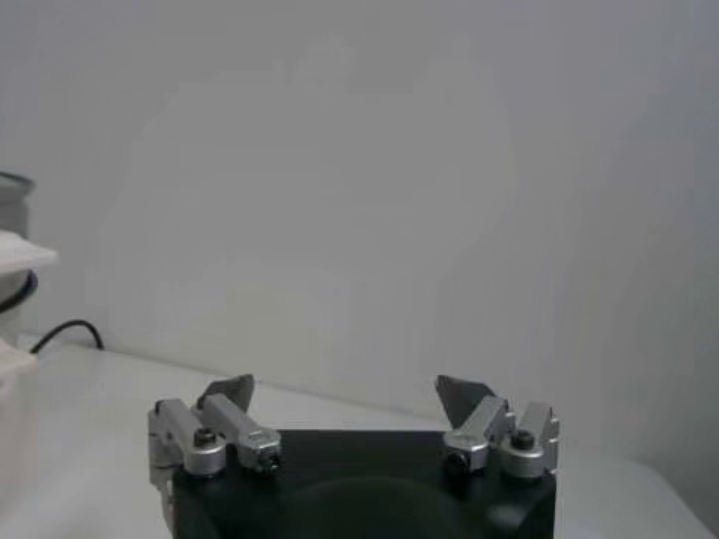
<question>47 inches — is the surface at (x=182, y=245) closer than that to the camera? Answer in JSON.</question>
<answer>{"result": true}</answer>
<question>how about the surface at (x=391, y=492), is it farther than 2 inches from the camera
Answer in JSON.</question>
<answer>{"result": true}</answer>
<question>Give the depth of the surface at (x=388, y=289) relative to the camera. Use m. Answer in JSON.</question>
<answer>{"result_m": 0.523}</answer>
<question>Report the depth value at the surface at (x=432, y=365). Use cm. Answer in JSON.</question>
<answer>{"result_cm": 53.2}</answer>
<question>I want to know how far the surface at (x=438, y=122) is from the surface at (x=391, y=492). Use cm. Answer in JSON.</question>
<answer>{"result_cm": 41.8}</answer>
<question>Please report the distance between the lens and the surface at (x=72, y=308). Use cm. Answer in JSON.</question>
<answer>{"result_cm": 57.9}</answer>
